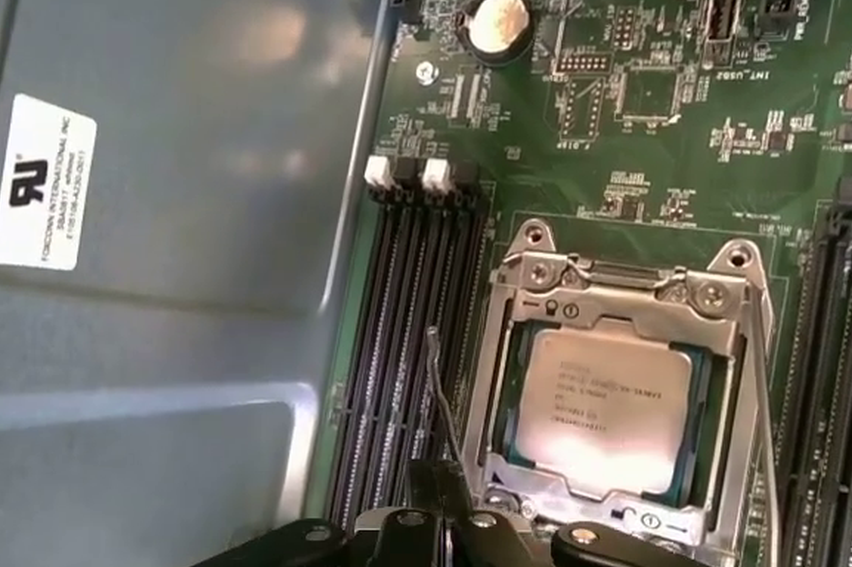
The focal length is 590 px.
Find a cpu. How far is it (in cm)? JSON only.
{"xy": [604, 405], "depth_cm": 15.9}
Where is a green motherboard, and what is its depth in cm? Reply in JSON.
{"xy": [628, 101], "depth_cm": 17.1}
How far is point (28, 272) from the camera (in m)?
0.107
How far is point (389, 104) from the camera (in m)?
0.204
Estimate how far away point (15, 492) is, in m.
0.114
